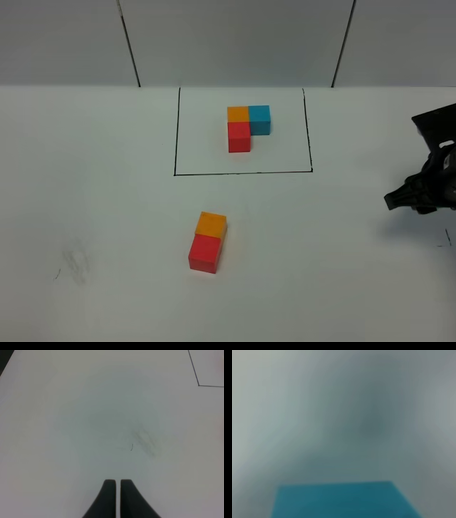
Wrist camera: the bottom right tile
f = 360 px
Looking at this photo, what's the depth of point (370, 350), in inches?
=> 7.0 inches.
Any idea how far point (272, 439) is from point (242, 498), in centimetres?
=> 3.2 centimetres.
